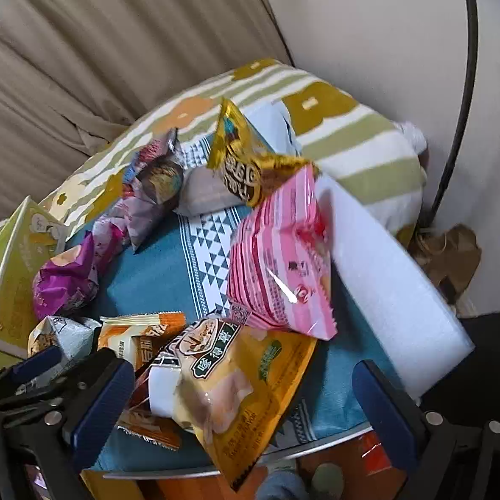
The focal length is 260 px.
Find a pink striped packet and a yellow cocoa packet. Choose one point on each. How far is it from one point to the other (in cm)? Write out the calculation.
Pink striped packet: at (279, 258), depth ≈ 14.9 cm
Yellow cocoa packet: at (241, 374), depth ≈ 13.8 cm
Difference across the image ≈ 6.8 cm
Depth difference = 14.9 - 13.8 = 1.1 cm
Total distance = √(difference across the image² + depth difference²) = √(6.8² + 1.1²) = 6.9 cm
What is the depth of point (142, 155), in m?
0.252
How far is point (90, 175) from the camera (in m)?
0.983
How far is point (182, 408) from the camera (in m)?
0.134
